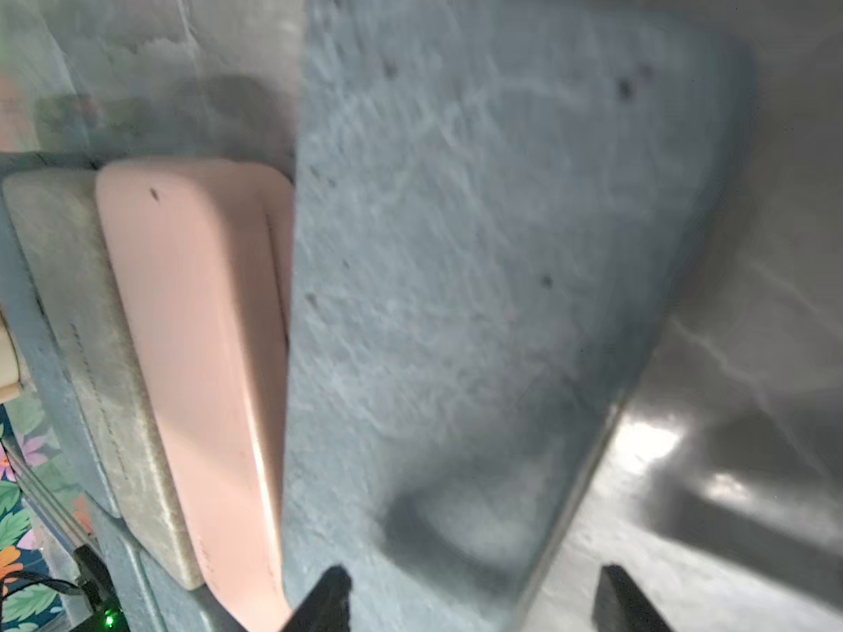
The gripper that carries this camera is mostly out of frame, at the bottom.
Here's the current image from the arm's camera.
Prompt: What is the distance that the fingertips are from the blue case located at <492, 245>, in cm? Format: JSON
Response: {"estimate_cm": 6.8}

